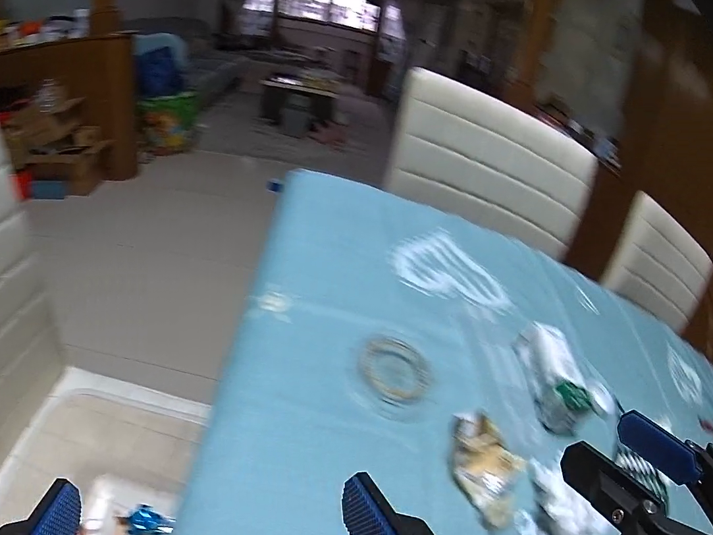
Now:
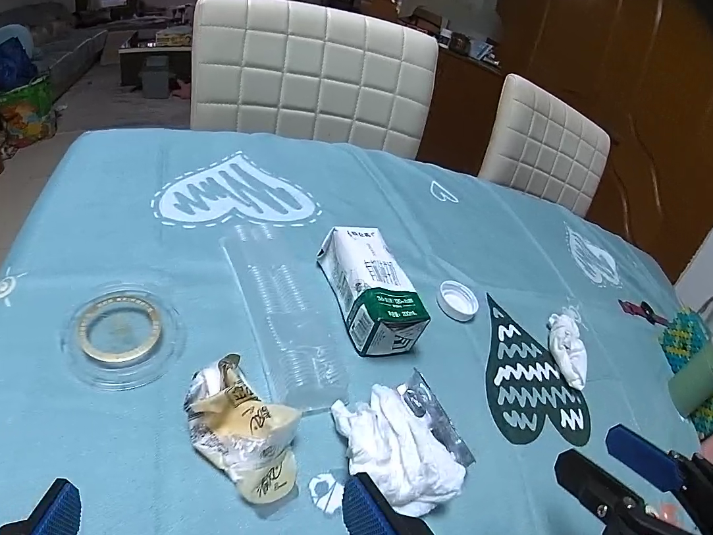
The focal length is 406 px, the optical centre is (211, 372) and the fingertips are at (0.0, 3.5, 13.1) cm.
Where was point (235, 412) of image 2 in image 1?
[486, 454]
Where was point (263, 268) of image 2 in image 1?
[490, 345]
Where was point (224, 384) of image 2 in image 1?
[482, 430]
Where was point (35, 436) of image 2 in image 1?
[328, 448]
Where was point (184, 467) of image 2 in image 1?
[443, 491]
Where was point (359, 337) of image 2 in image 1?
[549, 415]
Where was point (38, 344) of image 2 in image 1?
[321, 367]
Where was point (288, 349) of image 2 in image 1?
[512, 413]
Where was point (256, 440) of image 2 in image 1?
[501, 478]
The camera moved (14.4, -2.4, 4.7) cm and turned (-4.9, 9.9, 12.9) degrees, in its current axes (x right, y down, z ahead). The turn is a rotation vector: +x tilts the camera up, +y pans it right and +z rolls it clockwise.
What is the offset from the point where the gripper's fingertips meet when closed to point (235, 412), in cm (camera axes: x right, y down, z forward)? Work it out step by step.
Match in image 1: (486, 454)
Lens distortion: too large to triangulate
Depth by eye ≈ 21.6 cm
Right of the camera = (x − centre x) × depth / focal length = (235 − 211) × 21.6 / 406 = 1.3 cm
Down from the camera = (y − centre y) × depth / focal length = (412 − 372) × 21.6 / 406 = 2.1 cm
From the fingertips = (right, down, depth) − fingertips = (1.3, 2.1, 21.6) − (0.0, 3.5, 13.1) = (1.3, -1.4, 8.5) cm
Between the fingers? no
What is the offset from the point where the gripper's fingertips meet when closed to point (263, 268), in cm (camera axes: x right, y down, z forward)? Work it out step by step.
Match in image 1: (490, 345)
Lens distortion: too large to triangulate
Depth by eye ≈ 28.8 cm
Right of the camera ≈ 3.8 cm
Down from the camera ≈ -7.6 cm
From the fingertips = (right, down, depth) − fingertips = (3.8, -7.6, 28.8) − (0.0, 3.5, 13.1) = (3.8, -11.1, 15.7) cm
Between the fingers? no
